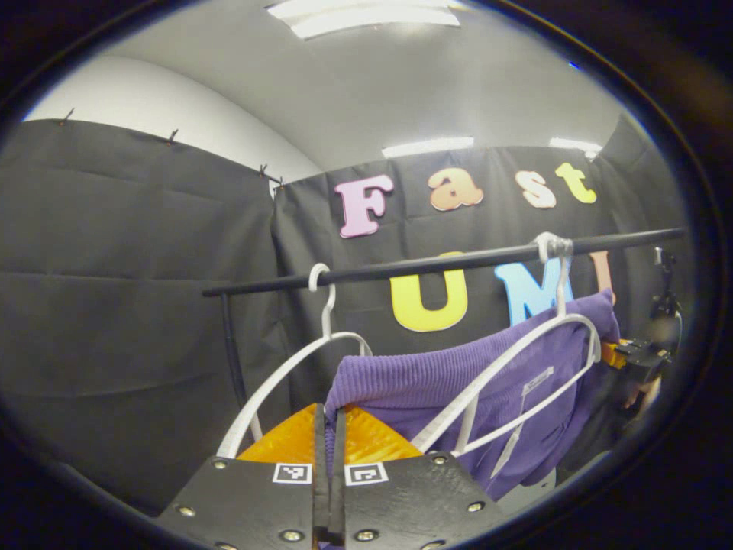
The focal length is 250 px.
How far does the camera sit from the surface at (334, 195)? About 120.1 cm
Is the surface at (270, 215) less than 300 cm away from where the picture was taken? Yes
Which is nearest the camera out of the surface at (206, 383) and the surface at (486, 237)? The surface at (206, 383)
Estimate the camera's range to the surface at (488, 266). About 23.3 cm
If I'm looking through this camera, how far away is the surface at (326, 147)? About 251.6 cm
Give the depth of the surface at (505, 385) relative to the camera. About 14.6 cm
